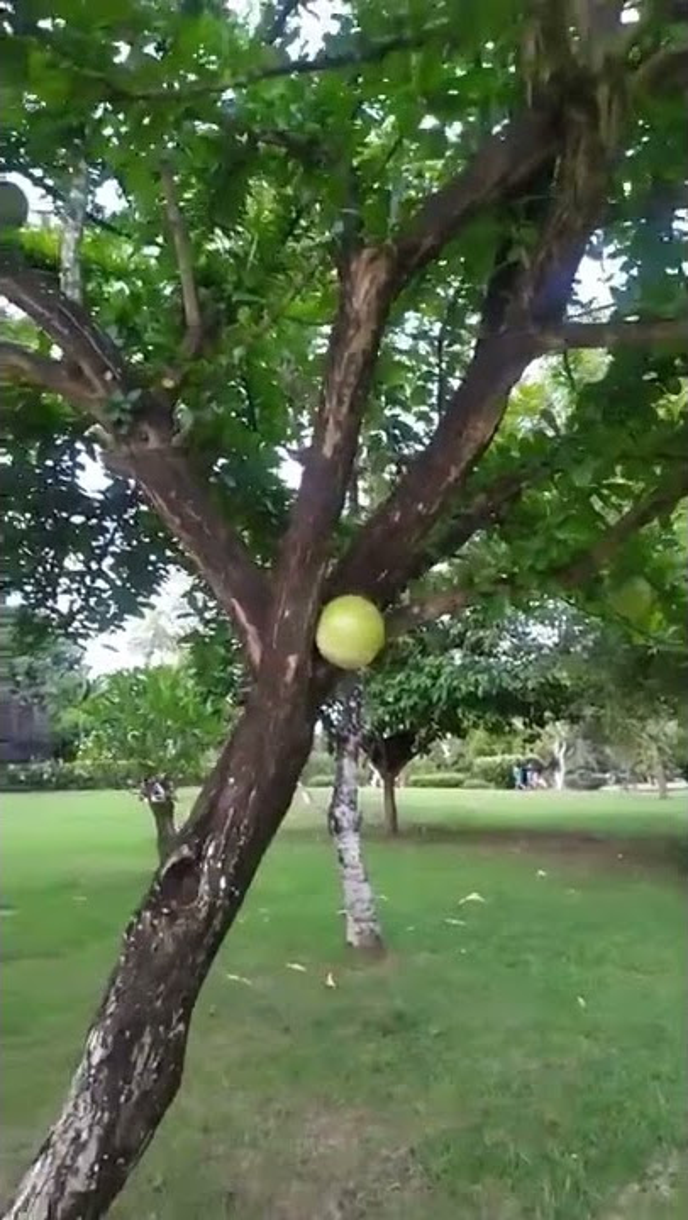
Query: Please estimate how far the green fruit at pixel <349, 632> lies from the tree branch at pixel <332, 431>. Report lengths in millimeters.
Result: Close to 513 mm.
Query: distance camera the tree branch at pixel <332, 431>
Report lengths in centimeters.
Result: Its depth is about 474.3 cm.
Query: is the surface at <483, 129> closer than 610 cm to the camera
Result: yes
